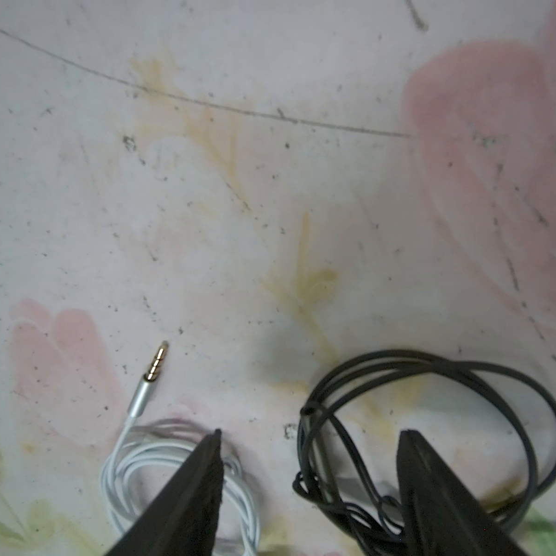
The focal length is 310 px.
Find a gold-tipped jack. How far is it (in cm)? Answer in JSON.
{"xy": [153, 371], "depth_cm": 12.1}
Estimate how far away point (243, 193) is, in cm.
9.9
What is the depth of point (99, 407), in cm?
13.4
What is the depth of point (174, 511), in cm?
6.5
